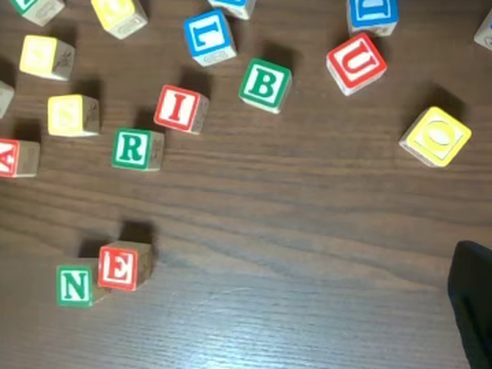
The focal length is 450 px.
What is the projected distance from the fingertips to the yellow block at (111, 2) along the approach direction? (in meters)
about 0.289 m
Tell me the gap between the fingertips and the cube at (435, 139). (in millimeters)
about 245 mm
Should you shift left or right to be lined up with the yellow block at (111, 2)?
left
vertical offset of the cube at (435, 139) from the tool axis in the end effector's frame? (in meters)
down 0.054 m
